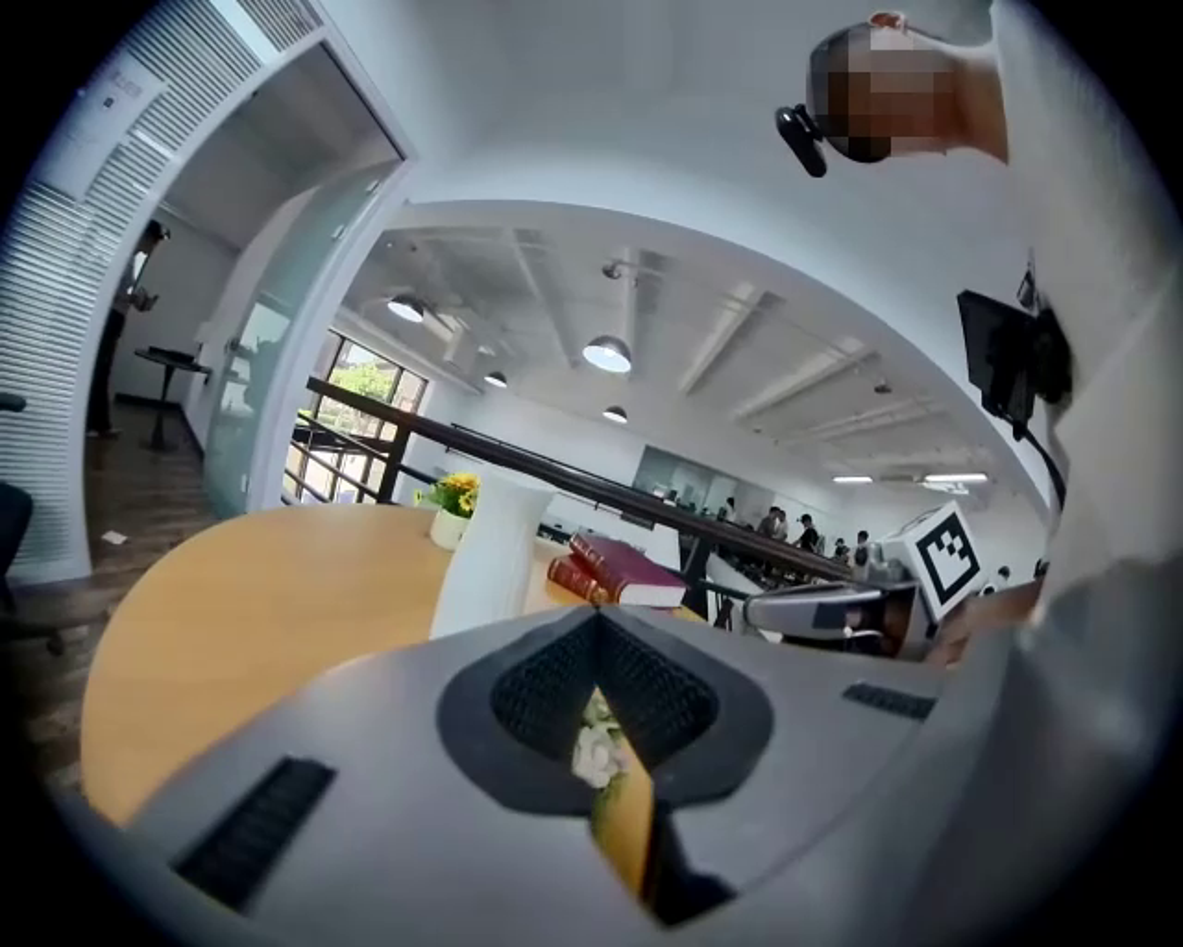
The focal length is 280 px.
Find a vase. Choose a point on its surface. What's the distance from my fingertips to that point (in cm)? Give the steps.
Where the fingertips would meet: pixel (609, 602), depth ≈ 11.0 cm
Vase: pixel (485, 557), depth ≈ 23.4 cm
Ahead = object depth - fingertip depth = 23.4 - 11.0 = 12.4 cm
Right of the fingertips ≈ -10.1 cm
Down from the fingertips ≈ 2.1 cm
Total distance = sqrt(ahead^2 + right^2 + down^2) = sqrt(12.4^2 + (-10.1)^2 + 2.1^2) = 16.1 cm
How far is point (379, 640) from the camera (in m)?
0.24
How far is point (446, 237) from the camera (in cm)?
264.4
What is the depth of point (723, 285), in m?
2.70
